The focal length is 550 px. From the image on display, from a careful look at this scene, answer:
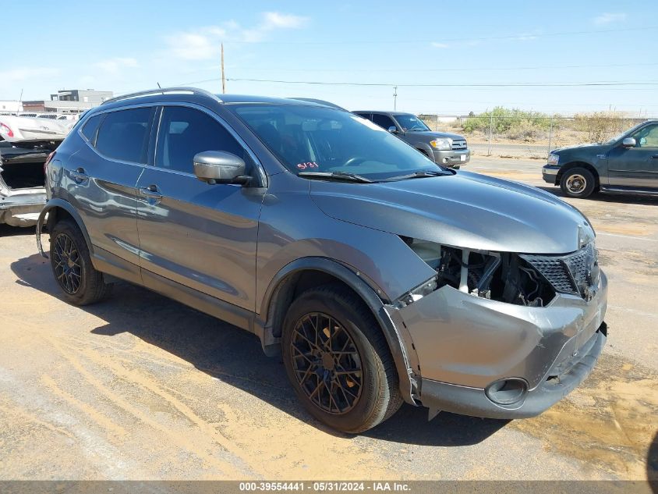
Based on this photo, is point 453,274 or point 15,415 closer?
point 453,274

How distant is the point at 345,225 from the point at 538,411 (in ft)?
4.38

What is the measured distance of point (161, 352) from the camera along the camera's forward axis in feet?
14.0

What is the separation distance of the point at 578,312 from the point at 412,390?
93 centimetres

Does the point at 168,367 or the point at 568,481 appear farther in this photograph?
the point at 168,367

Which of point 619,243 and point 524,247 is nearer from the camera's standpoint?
point 524,247

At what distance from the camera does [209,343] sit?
174 inches

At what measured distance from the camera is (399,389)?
2860 millimetres

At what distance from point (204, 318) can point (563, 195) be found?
10.3m

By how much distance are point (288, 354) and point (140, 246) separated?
5.43ft

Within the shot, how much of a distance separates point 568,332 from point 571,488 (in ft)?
2.48

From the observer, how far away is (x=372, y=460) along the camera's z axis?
2.93 meters

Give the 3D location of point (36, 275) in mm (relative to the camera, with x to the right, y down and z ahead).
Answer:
(-3351, 321, 6330)

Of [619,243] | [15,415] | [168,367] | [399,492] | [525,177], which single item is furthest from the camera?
[525,177]

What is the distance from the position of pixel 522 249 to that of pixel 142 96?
337 cm

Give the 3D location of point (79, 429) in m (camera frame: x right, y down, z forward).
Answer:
(-1.44, 1.06, 3.21)

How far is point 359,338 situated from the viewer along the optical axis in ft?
9.39

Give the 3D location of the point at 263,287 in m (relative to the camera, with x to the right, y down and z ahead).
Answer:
(-0.40, 0.24, 3.34)

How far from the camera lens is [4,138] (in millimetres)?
7684

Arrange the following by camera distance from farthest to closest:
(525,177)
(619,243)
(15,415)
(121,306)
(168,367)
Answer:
1. (525,177)
2. (619,243)
3. (121,306)
4. (168,367)
5. (15,415)

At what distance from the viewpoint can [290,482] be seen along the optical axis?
275 cm

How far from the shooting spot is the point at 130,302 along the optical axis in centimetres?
540

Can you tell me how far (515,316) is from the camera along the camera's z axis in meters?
2.57
